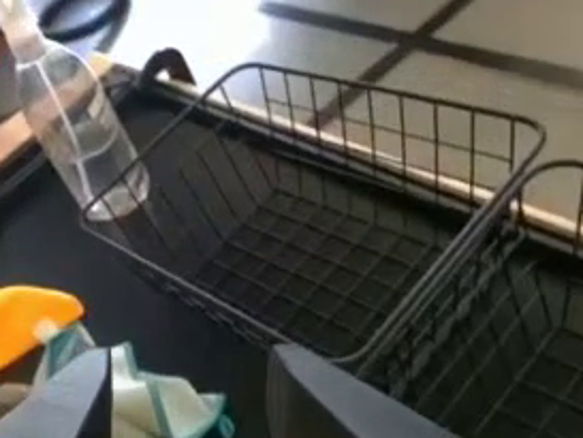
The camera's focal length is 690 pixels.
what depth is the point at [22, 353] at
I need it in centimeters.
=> 63.1 cm
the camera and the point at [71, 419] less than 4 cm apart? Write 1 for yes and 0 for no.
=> 0
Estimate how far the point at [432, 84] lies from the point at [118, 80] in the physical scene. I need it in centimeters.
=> 144.4 cm
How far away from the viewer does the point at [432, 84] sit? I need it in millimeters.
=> 2173 mm
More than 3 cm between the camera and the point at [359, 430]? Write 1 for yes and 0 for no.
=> 1
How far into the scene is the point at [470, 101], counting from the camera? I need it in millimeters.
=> 2068 mm
